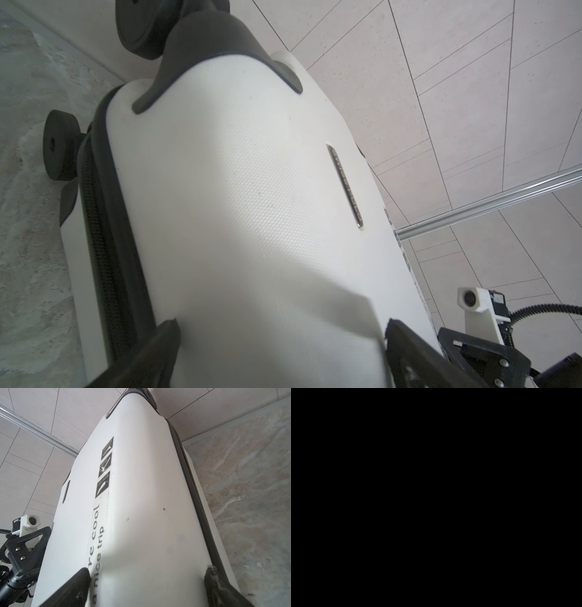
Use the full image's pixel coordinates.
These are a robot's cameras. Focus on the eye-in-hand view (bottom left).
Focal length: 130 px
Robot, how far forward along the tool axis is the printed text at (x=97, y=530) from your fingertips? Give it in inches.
About 1.2 in
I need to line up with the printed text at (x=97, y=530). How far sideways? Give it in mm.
Left: 41 mm
